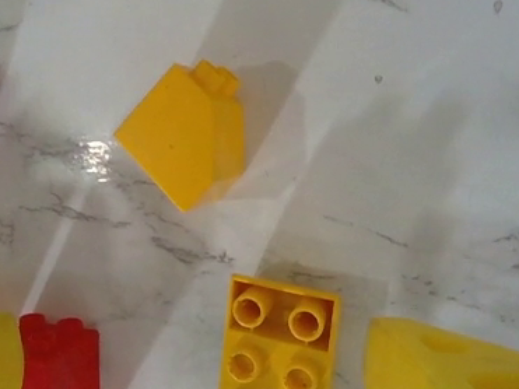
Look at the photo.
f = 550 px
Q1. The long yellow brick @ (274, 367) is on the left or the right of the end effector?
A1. The answer is right.

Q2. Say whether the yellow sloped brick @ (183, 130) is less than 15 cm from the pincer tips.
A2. yes

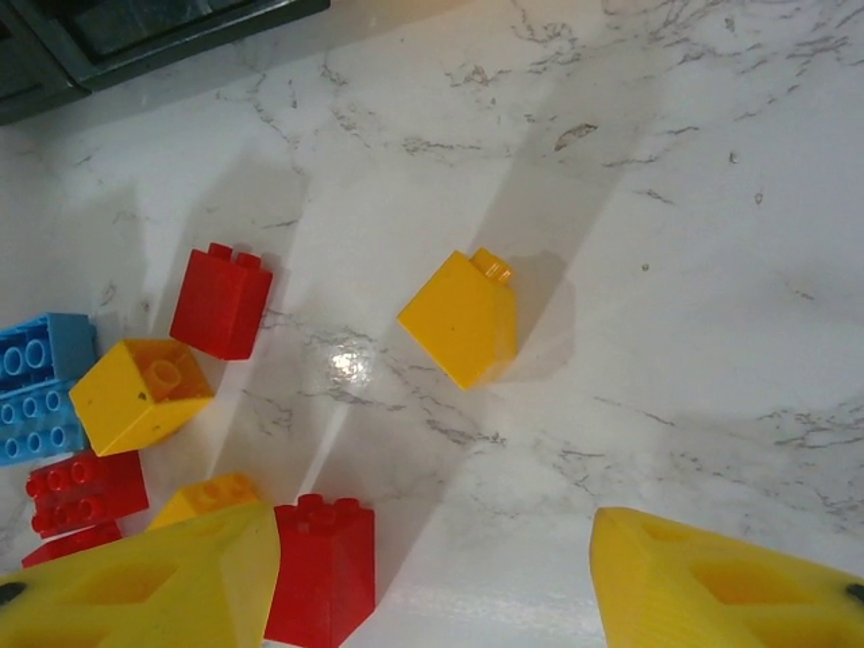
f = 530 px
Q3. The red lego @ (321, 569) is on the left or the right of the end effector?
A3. The answer is left.

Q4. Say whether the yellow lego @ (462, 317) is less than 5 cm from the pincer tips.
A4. no

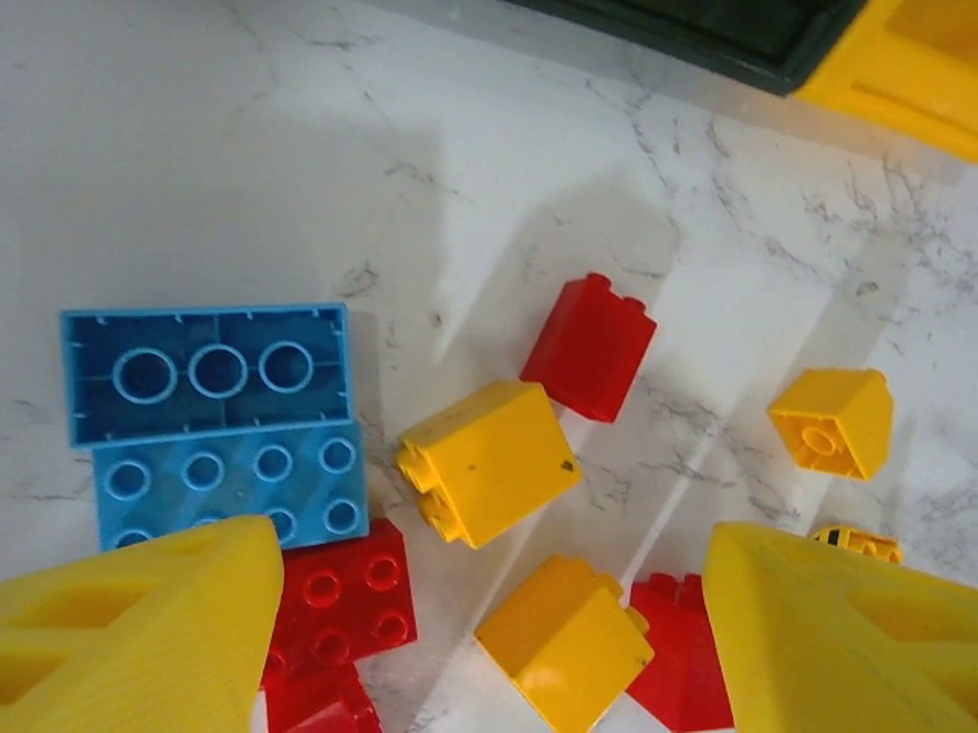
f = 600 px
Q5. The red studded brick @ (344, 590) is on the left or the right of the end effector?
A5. The answer is left.

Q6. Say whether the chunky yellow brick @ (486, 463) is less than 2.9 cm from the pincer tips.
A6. no

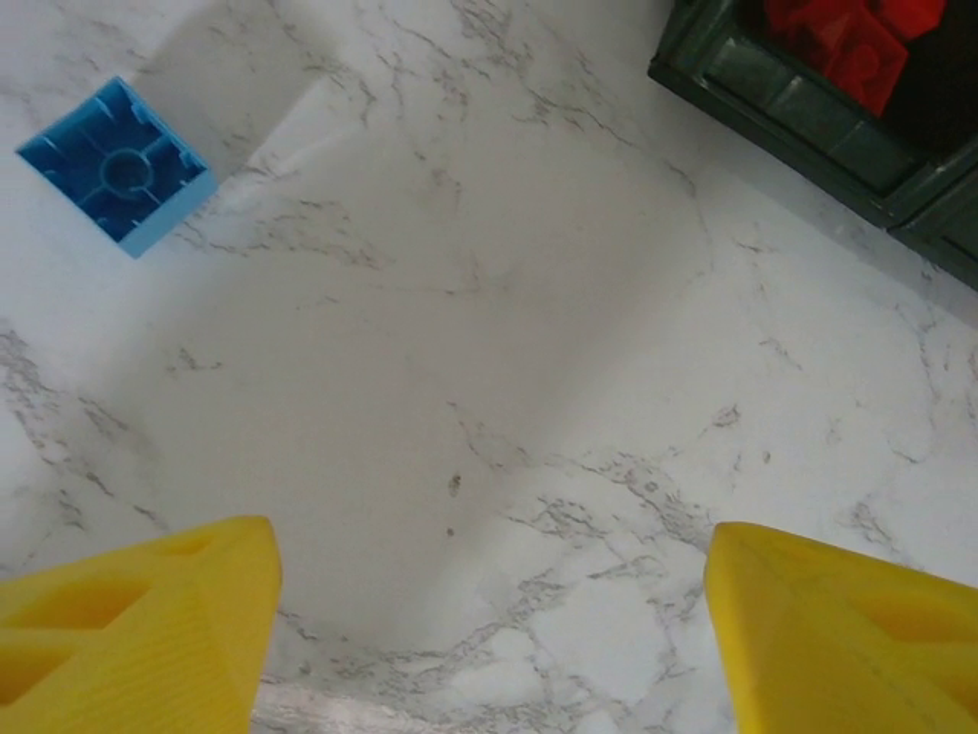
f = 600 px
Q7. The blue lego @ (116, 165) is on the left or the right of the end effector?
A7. The answer is left.

